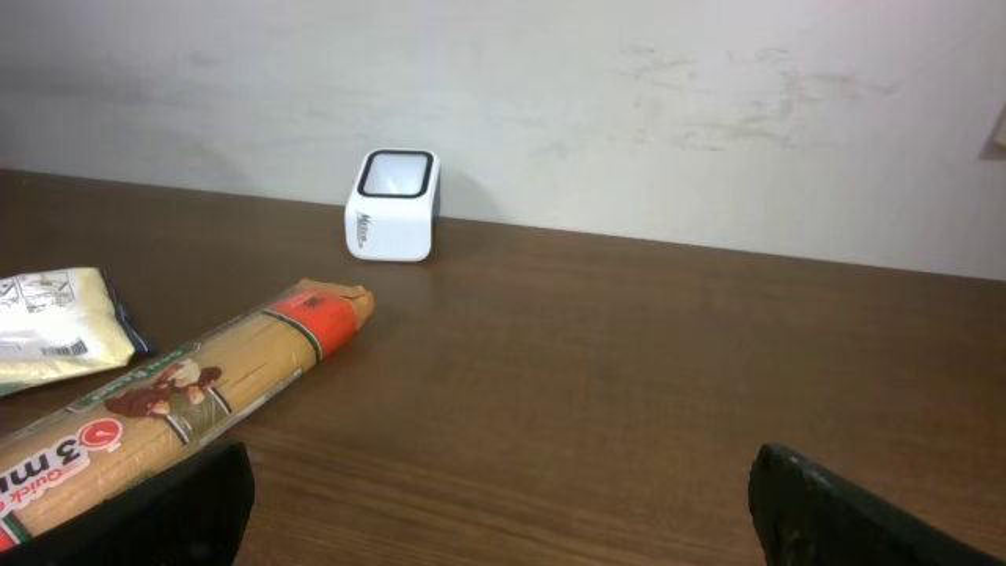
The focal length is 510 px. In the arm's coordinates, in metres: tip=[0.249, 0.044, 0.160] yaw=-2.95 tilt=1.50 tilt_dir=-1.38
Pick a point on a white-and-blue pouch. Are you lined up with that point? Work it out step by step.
White-and-blue pouch: at (55, 321)
Spot straight below the gripper: below the picture
Offset right in the picture ≈ -0.335 m
Offset up in the picture ≈ 0.254 m
Picture right, in the arm's axes = (cos(yaw), sin(yaw)) = (cos(-2.95), sin(-2.95)) = (-0.982, -0.190)
Picture up, in the arm's axes = (-sin(yaw), cos(yaw)) = (0.190, -0.982)
Move = offset right · picture right + offset up · picture up = -0.335 · (-0.982, -0.190) + 0.254 · (0.190, -0.982) = (0.377, -0.186) m
Goal = tip + move = (0.249, 0.044) + (0.377, -0.186) = (0.626, -0.142) m
Length of the move = √(0.377² + (-0.186)²) = 0.420 m
Lined up (within 0.02 m)? 0.420 ≥ 0.02, so no
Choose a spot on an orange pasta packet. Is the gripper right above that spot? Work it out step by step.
Orange pasta packet: at (175, 395)
Spot straight below the gripper: below the picture
Offset right in the picture ≈ -0.192 m
Offset up in the picture ≈ 0.169 m
Picture right, in the arm's axes = (cos(yaw), sin(yaw)) = (cos(-2.95), sin(-2.95)) = (-0.982, -0.190)
Picture up, in the arm's axes = (-sin(yaw), cos(yaw)) = (0.190, -0.982)
Move = offset right · picture right + offset up · picture up = -0.192 · (-0.982, -0.190) + 0.169 · (0.190, -0.982) = (0.221, -0.129) m
Goal = tip + move = (0.249, 0.044) + (0.221, -0.129) = (0.470, -0.085) m
Length of the move = √(0.221² + (-0.129)²) = 0.256 m
Lined up (within 0.02 m)? 0.256 ≥ 0.02, so no
